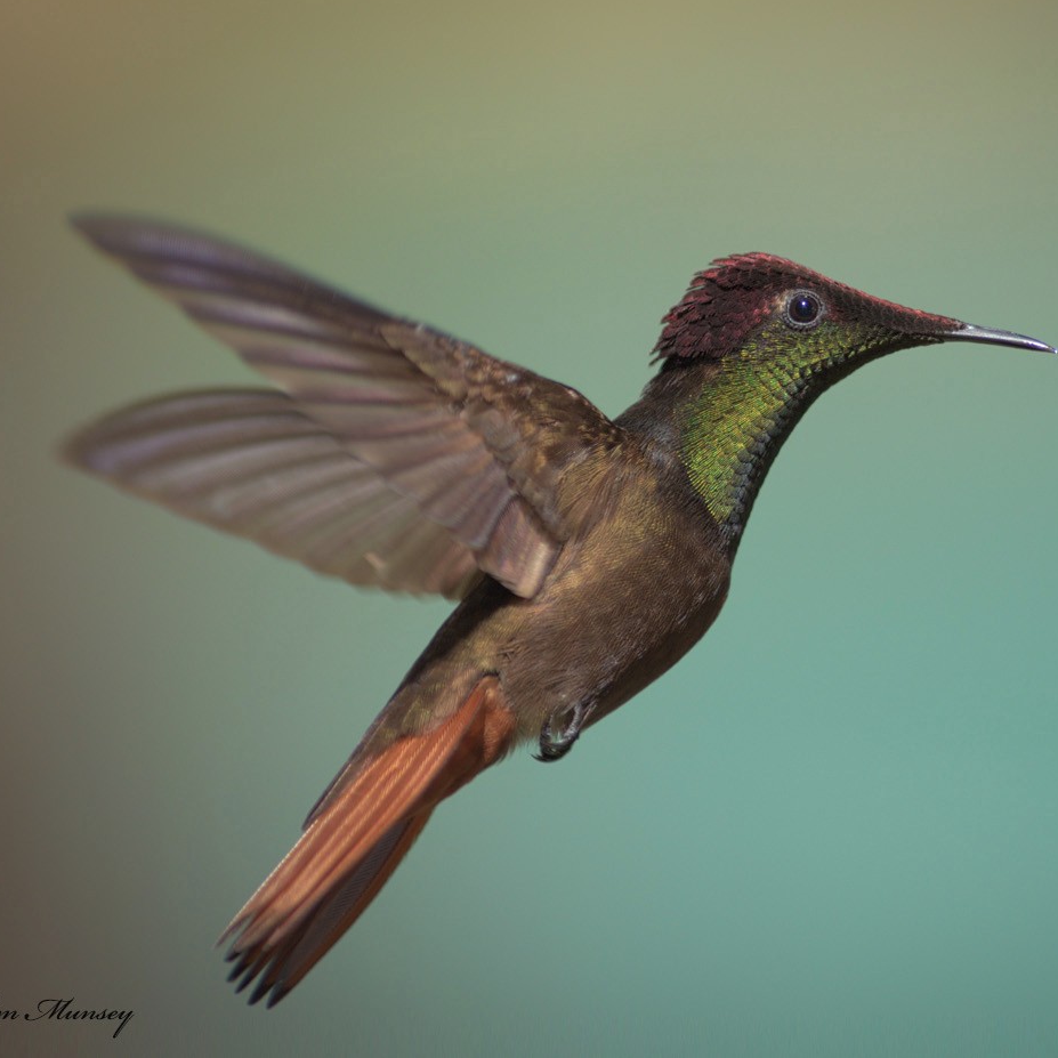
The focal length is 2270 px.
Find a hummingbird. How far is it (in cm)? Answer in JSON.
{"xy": [478, 510], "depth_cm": 16.7}
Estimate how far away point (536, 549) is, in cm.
17.1
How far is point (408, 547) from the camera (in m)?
0.173
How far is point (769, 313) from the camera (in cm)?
17.5
